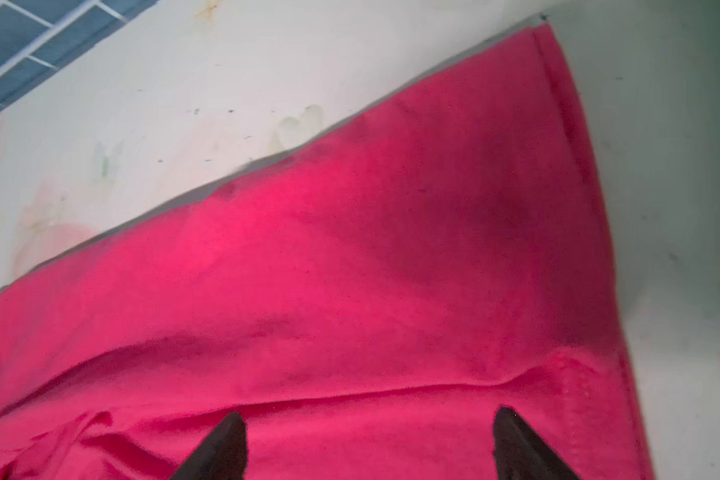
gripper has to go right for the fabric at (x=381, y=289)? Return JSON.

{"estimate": true}

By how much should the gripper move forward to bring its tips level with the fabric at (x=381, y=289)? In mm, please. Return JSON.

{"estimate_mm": 76}

